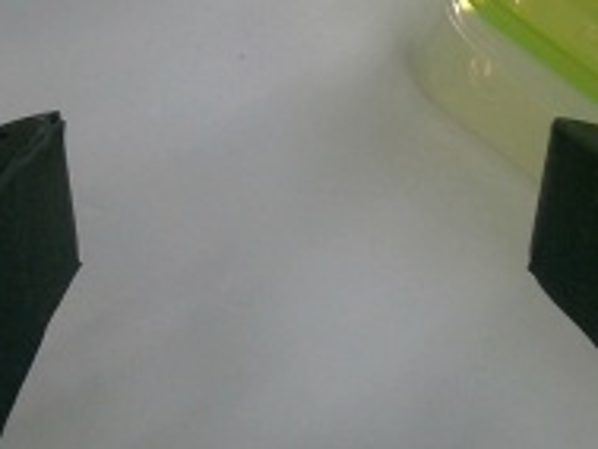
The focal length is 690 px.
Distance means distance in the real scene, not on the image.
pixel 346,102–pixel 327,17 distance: 2.8cm
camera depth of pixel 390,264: 17.7cm
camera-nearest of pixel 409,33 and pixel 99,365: pixel 99,365
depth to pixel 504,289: 18.4cm
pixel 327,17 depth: 19.6cm
